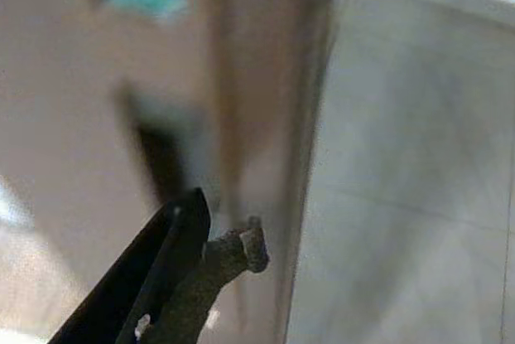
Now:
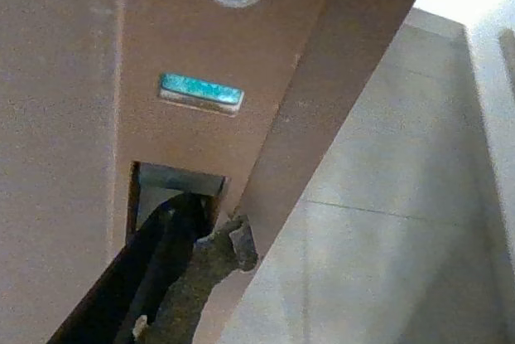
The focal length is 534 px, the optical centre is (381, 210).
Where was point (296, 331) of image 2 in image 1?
out of view
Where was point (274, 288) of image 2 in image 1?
[473, 315]
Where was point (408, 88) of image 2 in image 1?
out of view
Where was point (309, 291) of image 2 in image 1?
[507, 323]
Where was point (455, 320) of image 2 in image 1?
out of view
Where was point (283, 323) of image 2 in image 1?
out of view
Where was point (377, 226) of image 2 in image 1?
out of view
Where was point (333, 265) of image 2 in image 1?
out of view
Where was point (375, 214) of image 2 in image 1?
out of view
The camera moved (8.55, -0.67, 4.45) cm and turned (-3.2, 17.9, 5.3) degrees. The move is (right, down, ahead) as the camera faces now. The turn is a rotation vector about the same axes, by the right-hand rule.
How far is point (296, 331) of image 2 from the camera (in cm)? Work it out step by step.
Same point in image 1: out of view, so can't triangulate
Depth ~ 121.8 cm
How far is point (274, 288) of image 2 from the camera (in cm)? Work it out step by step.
Same point in image 1: (473, 315)
Lens distortion: small
Corrected for the turn = (473, 315) rotated by (3.2, -17.9, -5.3) degrees = (313, 282)
Parallax in x = 313 - 274 = 39 px
Pixels from centre = 313 - 381 = -68 px
Depth = (focal length * move right - pixels from centre * move ahead) / parallax = (534 * 8.55 - (-68) * 4.45) / 39 = (4565.7 - (-302.6)) / 39 = 4868.3 / 39 = 124.8 cm
